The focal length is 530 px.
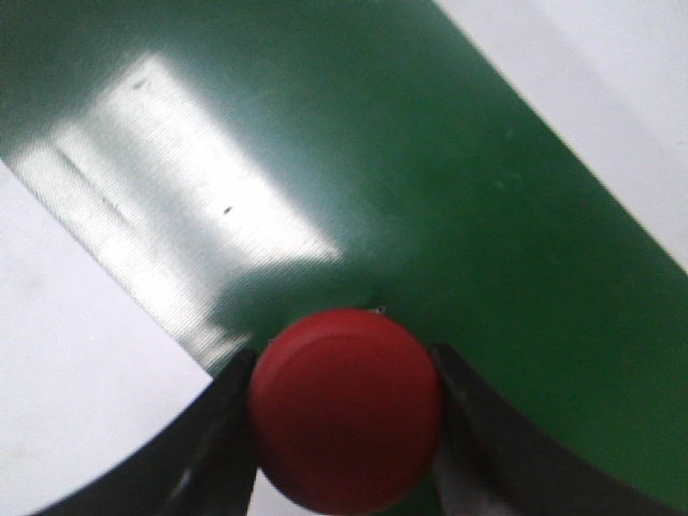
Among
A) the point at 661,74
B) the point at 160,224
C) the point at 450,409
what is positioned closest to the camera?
the point at 450,409

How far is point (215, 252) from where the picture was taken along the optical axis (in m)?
0.184

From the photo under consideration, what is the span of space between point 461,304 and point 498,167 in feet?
0.166

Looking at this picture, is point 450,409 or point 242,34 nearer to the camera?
point 450,409

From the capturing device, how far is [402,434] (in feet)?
0.310

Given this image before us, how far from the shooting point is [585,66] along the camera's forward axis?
269 mm

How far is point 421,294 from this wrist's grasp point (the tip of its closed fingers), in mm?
77

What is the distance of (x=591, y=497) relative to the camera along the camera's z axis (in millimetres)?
63

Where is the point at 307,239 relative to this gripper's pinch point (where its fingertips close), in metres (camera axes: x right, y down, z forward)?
(-0.014, -0.034, 0.069)

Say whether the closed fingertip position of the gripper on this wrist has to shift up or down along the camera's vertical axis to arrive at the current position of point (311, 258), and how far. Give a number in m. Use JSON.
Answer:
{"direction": "up", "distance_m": 0.027}

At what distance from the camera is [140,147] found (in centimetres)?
18.4

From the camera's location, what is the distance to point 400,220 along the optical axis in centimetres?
18.7

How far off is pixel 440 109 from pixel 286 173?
59 millimetres

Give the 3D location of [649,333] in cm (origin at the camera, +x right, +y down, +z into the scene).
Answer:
(11.1, 3.2, 19.1)

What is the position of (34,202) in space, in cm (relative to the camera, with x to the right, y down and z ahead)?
(-14.4, -2.0, 25.1)

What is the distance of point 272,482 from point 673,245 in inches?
9.96

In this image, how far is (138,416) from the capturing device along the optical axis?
0.815 ft

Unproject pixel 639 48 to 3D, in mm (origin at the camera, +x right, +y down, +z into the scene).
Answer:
(151, -100, 271)

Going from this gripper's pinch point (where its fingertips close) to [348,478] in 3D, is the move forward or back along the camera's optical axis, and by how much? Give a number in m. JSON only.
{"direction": "back", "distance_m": 0.024}

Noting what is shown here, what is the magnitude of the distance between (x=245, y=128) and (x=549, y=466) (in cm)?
14.8

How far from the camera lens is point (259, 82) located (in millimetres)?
187

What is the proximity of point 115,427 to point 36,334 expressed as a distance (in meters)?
0.057

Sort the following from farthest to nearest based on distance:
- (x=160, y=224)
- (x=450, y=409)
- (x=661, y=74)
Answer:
(x=661, y=74)
(x=160, y=224)
(x=450, y=409)

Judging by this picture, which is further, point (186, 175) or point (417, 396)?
point (186, 175)

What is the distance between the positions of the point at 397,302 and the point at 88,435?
16.4 cm

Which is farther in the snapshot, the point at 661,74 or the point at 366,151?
the point at 661,74

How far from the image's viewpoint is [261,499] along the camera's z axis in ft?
0.827
